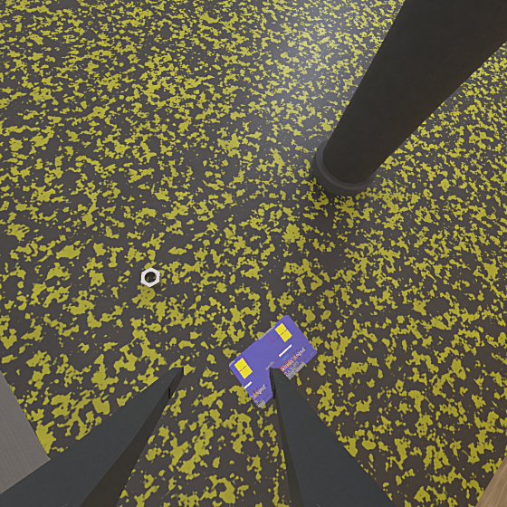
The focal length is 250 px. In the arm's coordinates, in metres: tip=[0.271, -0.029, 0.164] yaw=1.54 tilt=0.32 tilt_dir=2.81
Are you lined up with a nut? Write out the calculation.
Nut: at (148, 273)
Where the gripper would land: (223, 350)
Offset right in the picture ≈ -0.089 m
Offset up in the picture ≈ 0.080 m
Picture right, in the arm's axes = (cos(yaw), sin(yaw)) = (cos(1.54), sin(1.54)) = (0.031, 1.000)
Picture up, in the arm's axes = (-sin(yaw), cos(yaw)) = (-1.000, 0.031)
Move = offset right × picture right + offset up × picture up = -0.089 × (0.031, 1.000) + 0.080 × (-1.000, 0.031) = (-0.083, -0.087) m
Goal = tip + move = (0.271, -0.029) + (-0.083, -0.087) = (0.188, -0.116) m
Distance to move = √((-0.083)² + (-0.087)²) = 0.120 m
Lined up (within 0.02 m)? 0.120 ≥ 0.02, so no
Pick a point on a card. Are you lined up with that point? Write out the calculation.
Card: at (272, 352)
Where the gripper would land: (223, 350)
Offset right in the picture ≈ 0.053 m
Offset up in the picture ≈ -0.001 m
Picture right, in the arm's axes = (cos(yaw), sin(yaw)) = (cos(1.54), sin(1.54)) = (0.031, 1.000)
Picture up, in the arm's axes = (-sin(yaw), cos(yaw)) = (-1.000, 0.031)
Move = offset right × picture right + offset up × picture up = 0.053 × (0.031, 1.000) + (-0.001) × (-1.000, 0.031) = (0.003, 0.053) m
Goal = tip + move = (0.271, -0.029) + (0.003, 0.053) = (0.274, 0.024) m
Distance to move = √(0.003² + 0.053²) = 0.053 m
Lined up (within 0.02 m)? 0.053 ≥ 0.02, so no
